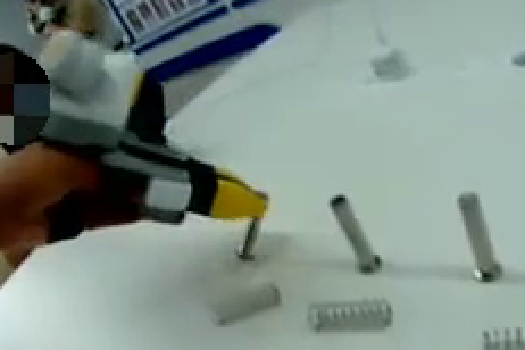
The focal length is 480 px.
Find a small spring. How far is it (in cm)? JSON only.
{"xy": [371, 314], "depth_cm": 28.1}
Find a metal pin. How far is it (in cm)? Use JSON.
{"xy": [342, 205], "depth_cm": 29.0}
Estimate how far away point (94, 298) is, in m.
0.464
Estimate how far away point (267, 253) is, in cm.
38.8
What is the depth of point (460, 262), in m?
0.290
